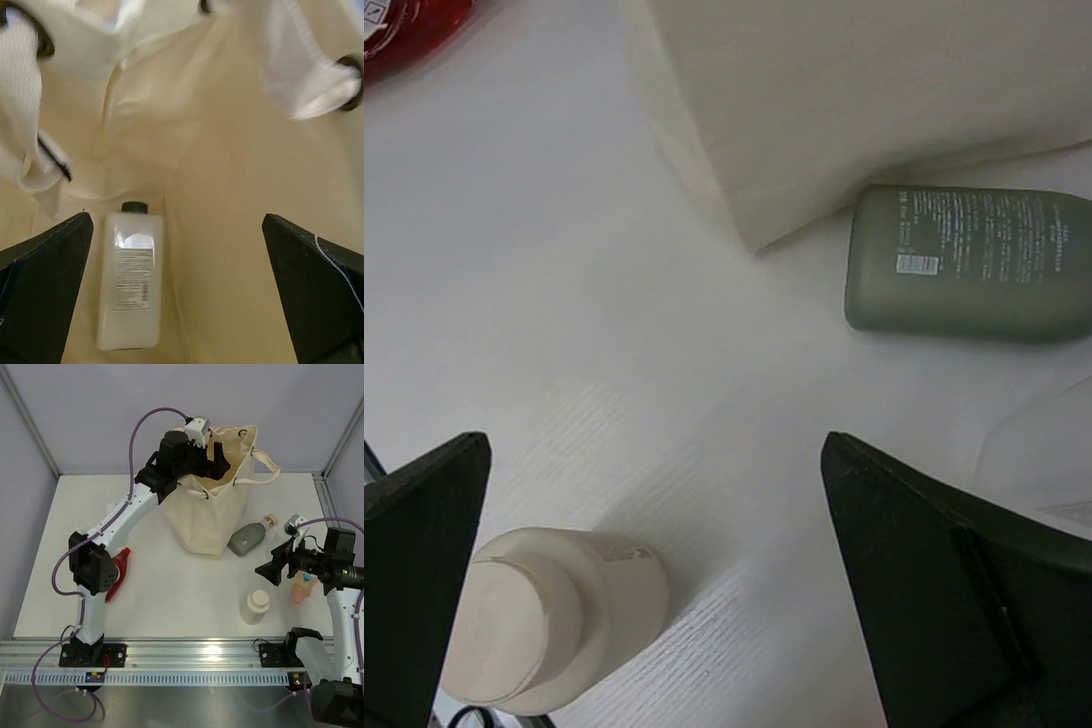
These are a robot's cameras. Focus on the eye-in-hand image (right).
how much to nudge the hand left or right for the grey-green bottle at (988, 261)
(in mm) Something like 166 mm right.
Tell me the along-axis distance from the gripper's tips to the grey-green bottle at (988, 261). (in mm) About 149 mm, forward only.
